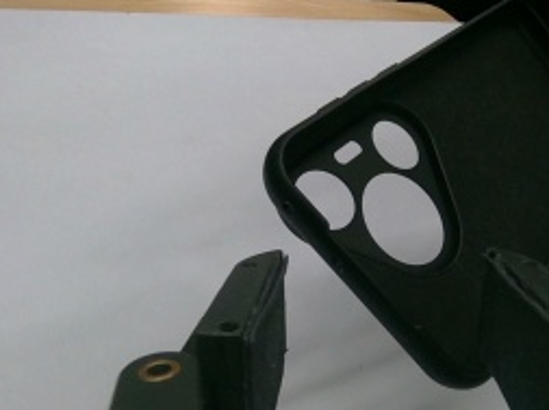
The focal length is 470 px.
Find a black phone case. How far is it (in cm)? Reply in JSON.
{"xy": [513, 142], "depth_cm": 17.1}
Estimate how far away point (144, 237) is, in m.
0.222
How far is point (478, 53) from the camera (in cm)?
17.8
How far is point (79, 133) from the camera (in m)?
0.258
